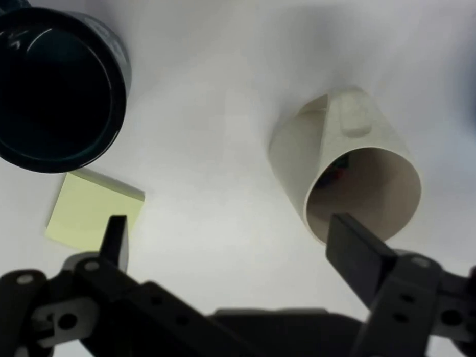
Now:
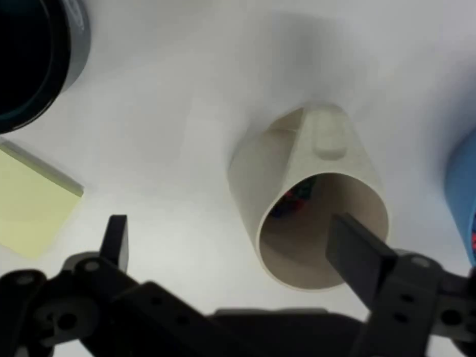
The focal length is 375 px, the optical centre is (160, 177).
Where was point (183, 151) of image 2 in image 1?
[226, 146]
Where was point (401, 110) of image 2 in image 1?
[423, 72]
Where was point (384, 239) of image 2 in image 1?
[420, 196]
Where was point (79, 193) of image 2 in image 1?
[142, 198]
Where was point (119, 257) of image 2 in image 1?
on the gripper
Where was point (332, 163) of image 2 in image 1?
[360, 140]
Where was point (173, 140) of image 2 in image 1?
[215, 138]
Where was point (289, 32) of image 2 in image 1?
[304, 24]
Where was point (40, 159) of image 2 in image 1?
[104, 175]
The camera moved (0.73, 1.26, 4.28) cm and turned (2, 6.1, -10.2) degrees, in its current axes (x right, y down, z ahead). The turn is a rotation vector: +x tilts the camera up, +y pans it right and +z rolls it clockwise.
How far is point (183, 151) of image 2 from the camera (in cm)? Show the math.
Match in image 1: (226, 146)
Lens distortion: small
Corrected for the turn = (226, 146) rotated by (-2, -6.1, 10.2) degrees = (189, 168)
Parallax in y = 168 - 151 = 17 px
Pixels from centre = 168 - 177 = -9 px
Depth = (focal length · move down - pixels from centre · move ahead) / parallax = (375 · 1.26 - (-9) · 4.28) / 17 = (472.5 - (-38.52)) / 17 = 511.02 / 17 = 30.1 cm
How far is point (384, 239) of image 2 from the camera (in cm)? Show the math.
Match in image 1: (420, 196)
Lens distortion: small
Corrected for the turn = (420, 196) rotated by (-2, -6.1, 10.2) degrees = (358, 247)
Parallax in x = 358 - 384 = -26 px
Pixels from centre = 358 - 160 = 198 px
Depth = (focal length · move right - pixels from centre · move ahead) / parallax = (375 · 0.73 - 198 · 4.28) / (-26) = (273.75 - 847.44) / (-26) = -573.69 / (-26) = 22.1 cm
